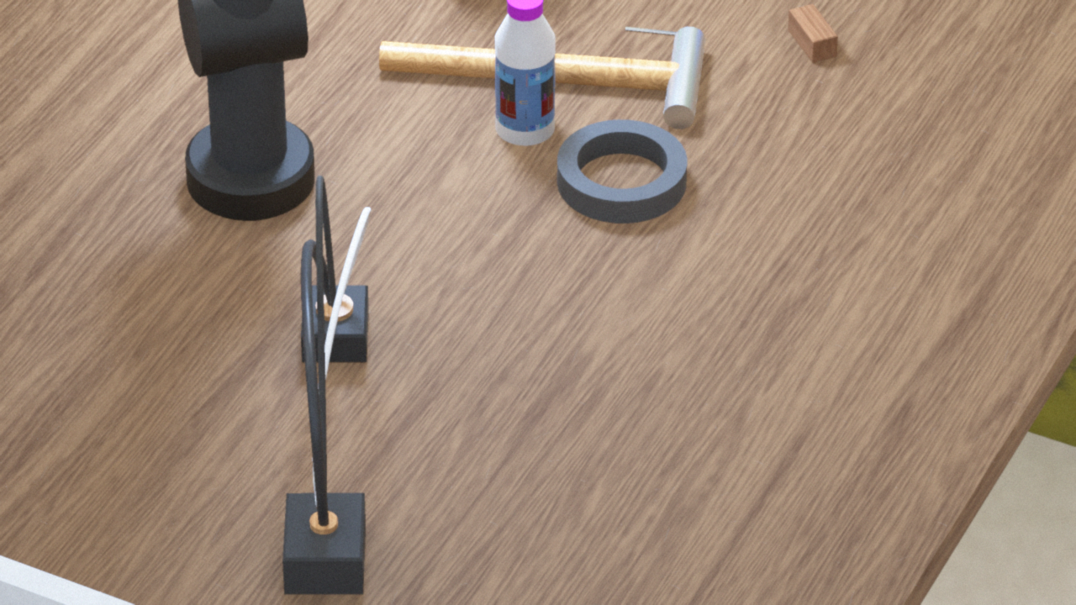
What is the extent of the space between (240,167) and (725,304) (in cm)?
42.1

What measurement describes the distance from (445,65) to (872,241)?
41.8 centimetres

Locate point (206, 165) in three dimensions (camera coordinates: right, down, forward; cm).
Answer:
(-27.6, -11.5, 376.5)

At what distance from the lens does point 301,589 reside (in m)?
3.422

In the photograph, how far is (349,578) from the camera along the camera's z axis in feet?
11.204

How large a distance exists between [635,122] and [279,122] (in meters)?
0.309

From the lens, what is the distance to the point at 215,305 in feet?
12.082

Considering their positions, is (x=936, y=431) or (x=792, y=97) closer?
(x=936, y=431)

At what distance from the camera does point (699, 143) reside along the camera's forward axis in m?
3.844

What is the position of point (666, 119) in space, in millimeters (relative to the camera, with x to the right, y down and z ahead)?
(109, -156, 3853)

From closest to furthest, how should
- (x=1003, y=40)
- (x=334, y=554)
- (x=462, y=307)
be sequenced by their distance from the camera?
(x=334, y=554) → (x=462, y=307) → (x=1003, y=40)

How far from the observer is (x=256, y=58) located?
12.042 ft

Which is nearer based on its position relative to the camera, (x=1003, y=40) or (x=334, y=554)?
(x=334, y=554)

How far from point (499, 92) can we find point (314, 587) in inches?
22.66

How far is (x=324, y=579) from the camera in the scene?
11.205 feet

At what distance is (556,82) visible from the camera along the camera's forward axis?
3.900 m

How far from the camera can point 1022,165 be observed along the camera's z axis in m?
3.821
